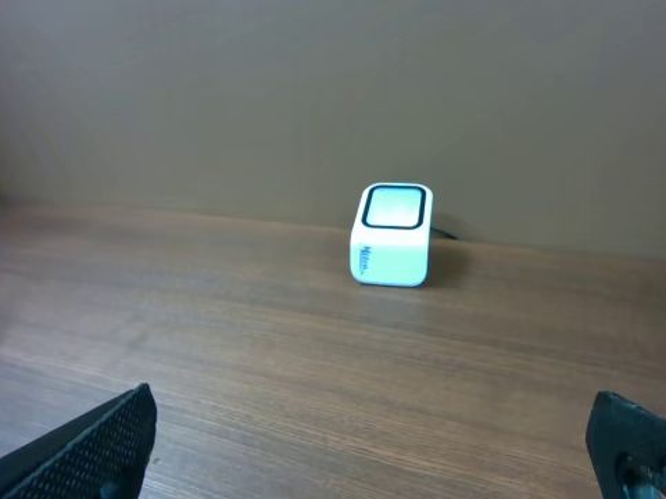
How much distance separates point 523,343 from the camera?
1.346ft

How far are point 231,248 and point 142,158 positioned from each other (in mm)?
274

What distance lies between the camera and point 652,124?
0.48 meters

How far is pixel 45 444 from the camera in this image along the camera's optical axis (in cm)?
7.1

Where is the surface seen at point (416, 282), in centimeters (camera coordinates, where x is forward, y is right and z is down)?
(51.3, 9.7, 3.8)

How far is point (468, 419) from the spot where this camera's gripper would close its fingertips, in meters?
0.28

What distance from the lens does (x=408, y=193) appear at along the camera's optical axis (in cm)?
56.1

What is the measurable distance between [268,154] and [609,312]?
1.654 ft

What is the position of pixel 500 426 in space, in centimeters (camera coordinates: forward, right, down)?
(32.5, 12.5, 13.2)

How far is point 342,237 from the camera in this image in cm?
66.4

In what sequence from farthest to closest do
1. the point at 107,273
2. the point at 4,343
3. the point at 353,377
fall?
the point at 107,273, the point at 4,343, the point at 353,377

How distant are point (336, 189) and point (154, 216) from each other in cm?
33.5

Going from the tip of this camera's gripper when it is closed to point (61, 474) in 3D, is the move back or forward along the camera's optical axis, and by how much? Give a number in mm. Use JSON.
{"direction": "back", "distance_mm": 24}

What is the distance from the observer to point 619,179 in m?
0.52

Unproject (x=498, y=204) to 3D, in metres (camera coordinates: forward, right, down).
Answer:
(0.589, 0.224, -0.061)

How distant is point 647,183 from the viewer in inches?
19.98

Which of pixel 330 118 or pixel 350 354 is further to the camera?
pixel 330 118

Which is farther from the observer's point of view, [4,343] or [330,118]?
[330,118]

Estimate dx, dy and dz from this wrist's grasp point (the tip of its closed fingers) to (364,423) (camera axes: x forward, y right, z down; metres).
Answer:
(0.245, 0.016, 0.097)

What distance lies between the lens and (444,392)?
14.21 inches

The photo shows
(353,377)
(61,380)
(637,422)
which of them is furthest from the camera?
(61,380)

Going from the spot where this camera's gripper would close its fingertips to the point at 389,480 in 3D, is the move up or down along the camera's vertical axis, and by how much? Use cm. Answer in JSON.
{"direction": "down", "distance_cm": 11.8}

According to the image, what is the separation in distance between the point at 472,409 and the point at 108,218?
69.7 centimetres

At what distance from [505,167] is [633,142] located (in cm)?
14.7

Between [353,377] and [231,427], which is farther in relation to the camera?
[353,377]

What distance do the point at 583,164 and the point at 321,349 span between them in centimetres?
38.9

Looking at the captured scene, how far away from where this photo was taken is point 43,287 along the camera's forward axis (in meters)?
0.58
